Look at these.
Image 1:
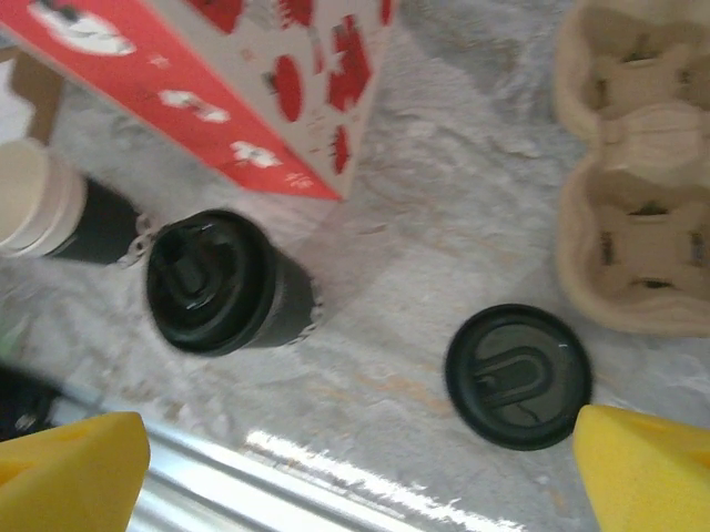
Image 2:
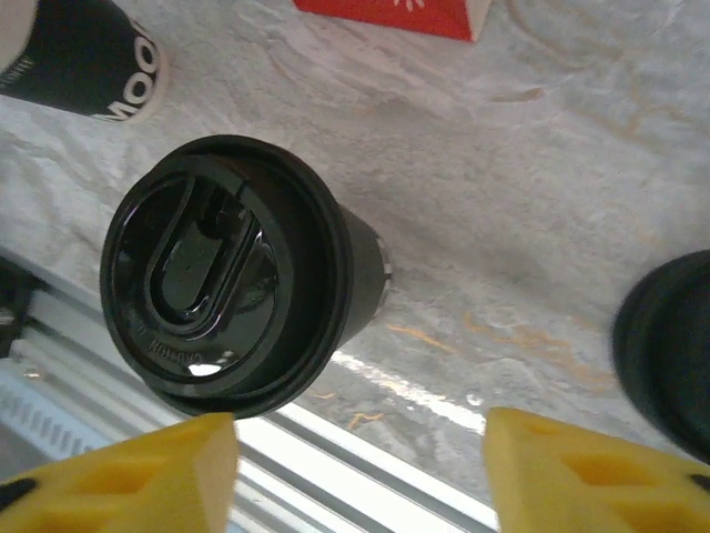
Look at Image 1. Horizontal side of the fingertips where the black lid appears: right
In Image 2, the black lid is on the left.
